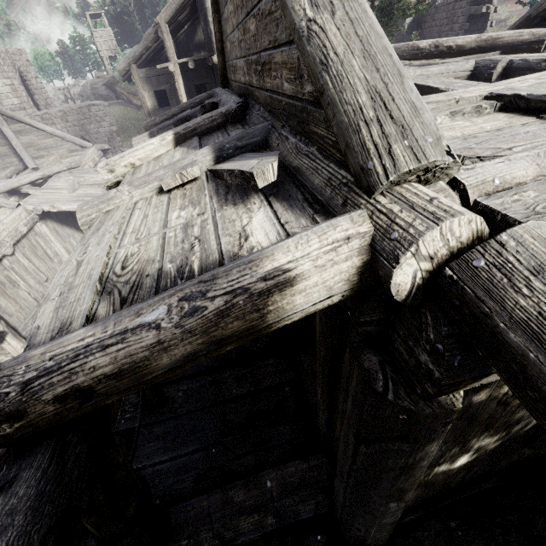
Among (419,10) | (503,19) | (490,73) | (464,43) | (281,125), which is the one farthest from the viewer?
(503,19)

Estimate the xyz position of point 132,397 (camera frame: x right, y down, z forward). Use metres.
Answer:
(-2.11, 1.88, 4.10)

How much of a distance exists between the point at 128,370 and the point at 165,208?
1698 mm

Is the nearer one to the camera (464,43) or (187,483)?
(187,483)

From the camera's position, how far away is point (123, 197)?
2988 mm

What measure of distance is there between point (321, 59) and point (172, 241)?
1493 mm

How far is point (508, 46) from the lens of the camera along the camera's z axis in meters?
6.55

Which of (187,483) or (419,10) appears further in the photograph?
(419,10)

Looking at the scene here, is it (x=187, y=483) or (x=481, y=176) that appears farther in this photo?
(x=187, y=483)

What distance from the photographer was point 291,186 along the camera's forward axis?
6.89 ft

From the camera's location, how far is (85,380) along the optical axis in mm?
1265

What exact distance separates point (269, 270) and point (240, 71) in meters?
4.95

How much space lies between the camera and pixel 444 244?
3.56 feet

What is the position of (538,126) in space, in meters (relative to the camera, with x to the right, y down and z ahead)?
(2.34, -1.29, 2.41)

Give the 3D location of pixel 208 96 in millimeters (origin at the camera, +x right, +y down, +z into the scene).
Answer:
(-1852, -5064, 7848)

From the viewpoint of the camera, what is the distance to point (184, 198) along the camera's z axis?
8.57 ft

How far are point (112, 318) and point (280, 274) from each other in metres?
0.85

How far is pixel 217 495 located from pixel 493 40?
10709 millimetres

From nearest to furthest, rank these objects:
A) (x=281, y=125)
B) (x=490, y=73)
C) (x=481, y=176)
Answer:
(x=481, y=176) → (x=281, y=125) → (x=490, y=73)

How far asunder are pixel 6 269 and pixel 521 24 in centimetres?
1899

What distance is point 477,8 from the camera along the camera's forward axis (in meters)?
21.0

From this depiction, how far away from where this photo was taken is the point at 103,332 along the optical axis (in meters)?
1.30

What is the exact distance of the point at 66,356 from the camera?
1271 mm
